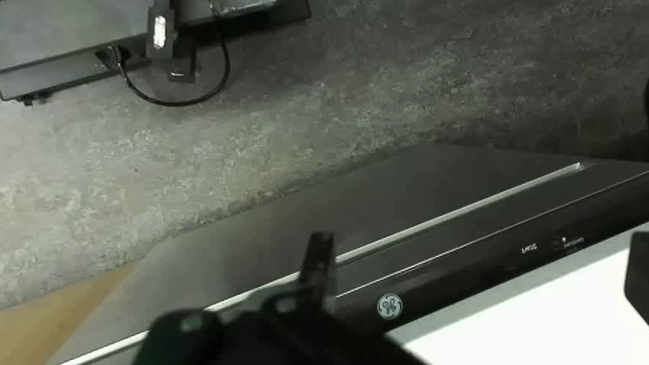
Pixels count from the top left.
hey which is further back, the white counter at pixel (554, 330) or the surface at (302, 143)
surface at (302, 143)
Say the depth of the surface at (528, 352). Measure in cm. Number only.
38.4
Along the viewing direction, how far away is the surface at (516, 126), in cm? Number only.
121.2
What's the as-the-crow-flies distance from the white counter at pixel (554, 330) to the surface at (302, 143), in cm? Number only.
82.4
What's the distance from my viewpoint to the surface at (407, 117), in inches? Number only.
46.3
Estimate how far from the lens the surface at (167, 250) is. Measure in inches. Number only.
37.4
